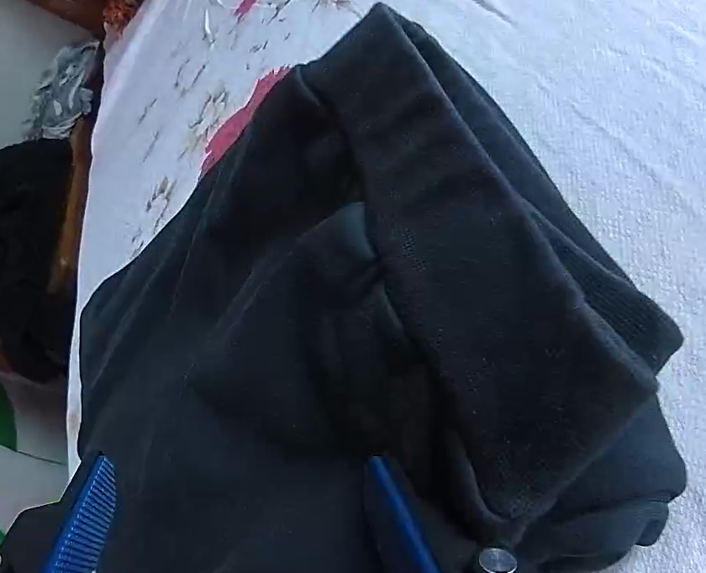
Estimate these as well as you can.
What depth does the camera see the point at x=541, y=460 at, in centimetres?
Its depth is about 8.5 centimetres.
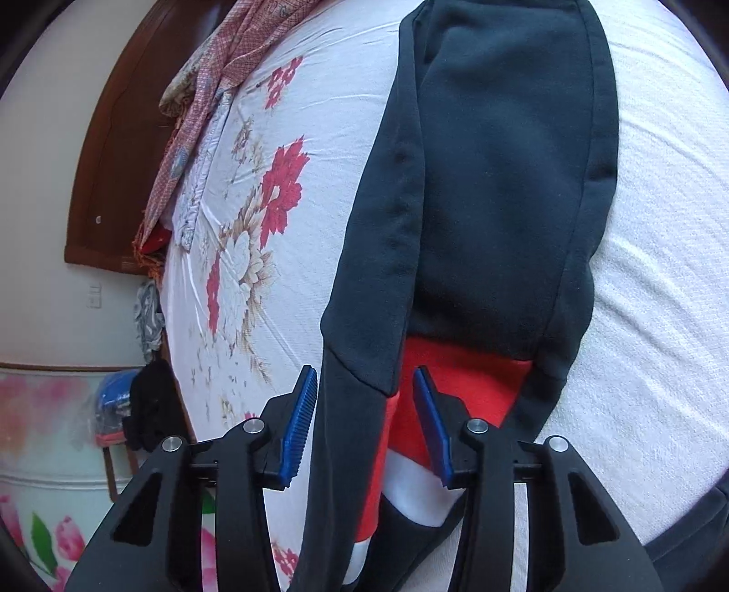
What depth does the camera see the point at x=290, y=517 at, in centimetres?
Its depth is about 25.1 centimetres.
